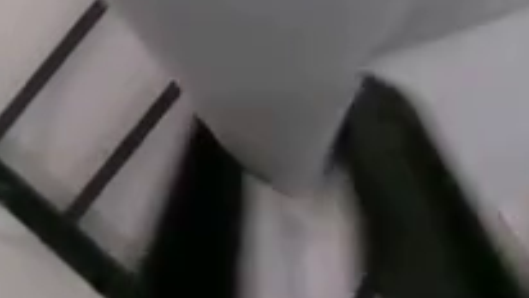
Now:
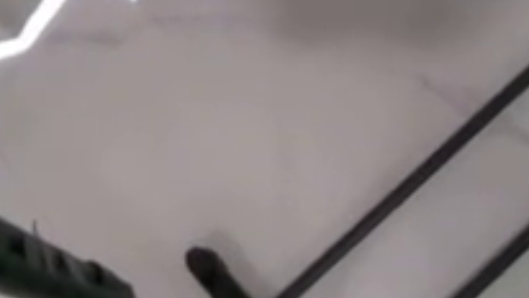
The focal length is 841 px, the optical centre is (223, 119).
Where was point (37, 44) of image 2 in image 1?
out of view
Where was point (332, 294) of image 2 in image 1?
[47, 115]
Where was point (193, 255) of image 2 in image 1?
out of view
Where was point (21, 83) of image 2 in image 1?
out of view
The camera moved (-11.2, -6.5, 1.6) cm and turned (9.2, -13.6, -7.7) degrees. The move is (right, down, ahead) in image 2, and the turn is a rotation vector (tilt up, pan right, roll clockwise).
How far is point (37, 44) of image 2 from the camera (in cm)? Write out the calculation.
Same point in image 1: out of view, so can't triangulate
Depth by eye ≈ 131.7 cm
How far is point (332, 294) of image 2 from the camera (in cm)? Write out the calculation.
Same point in image 1: (47, 115)
Lens distortion: small
Corrected for the turn = (47, 115) rotated by (-9.2, 13.6, 7.7) degrees = (241, 240)
Disparity in x = 241 - 332 = -91 px
Pixels from centre = 241 - 223 = 18 px
Depth = (focal length · move right - pixels from centre · move ahead) / disparity = (841 · (-11.2) - 18 · 1.6) / (-91) = (-9419.2 - 28.8) / (-91) = -9448 / (-91) = 103.8 cm
